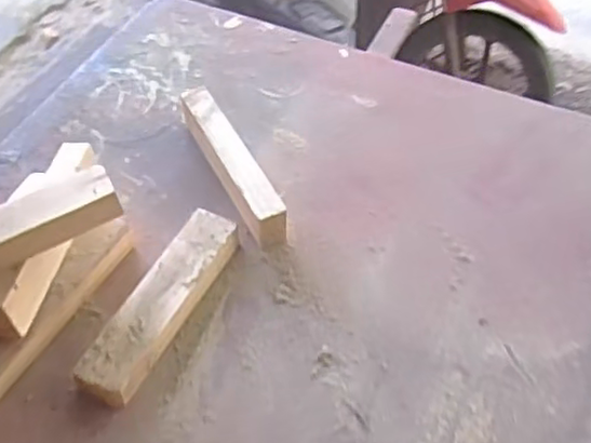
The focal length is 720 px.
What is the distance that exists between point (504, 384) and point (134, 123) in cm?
60.9

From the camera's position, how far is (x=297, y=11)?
233.8cm

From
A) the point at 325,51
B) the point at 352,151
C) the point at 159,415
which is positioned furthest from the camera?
the point at 325,51

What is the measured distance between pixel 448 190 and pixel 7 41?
6.976ft

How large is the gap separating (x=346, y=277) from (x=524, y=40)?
5.239ft

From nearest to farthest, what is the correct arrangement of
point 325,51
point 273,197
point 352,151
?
1. point 273,197
2. point 352,151
3. point 325,51

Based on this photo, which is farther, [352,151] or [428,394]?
[352,151]

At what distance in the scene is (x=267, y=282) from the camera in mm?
847

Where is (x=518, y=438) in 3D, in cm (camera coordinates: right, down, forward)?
(22.5, 21.9, 73.2)

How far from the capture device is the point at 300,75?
3.596ft

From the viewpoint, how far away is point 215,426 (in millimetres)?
741

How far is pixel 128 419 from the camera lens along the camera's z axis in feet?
2.417

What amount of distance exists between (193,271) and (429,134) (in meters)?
0.414

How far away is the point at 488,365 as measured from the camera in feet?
2.583

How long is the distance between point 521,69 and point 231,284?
1.682 metres

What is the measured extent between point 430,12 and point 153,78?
1.252 meters

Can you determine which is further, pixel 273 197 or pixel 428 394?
pixel 273 197

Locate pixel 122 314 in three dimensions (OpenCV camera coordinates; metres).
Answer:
(-0.187, 0.101, 0.768)

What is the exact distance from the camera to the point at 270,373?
77.5 cm

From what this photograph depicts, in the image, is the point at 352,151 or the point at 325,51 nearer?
the point at 352,151

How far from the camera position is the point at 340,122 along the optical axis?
1.045m

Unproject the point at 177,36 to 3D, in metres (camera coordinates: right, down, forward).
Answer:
(-0.190, -0.299, 1.150)

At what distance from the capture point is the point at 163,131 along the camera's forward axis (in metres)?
1.019
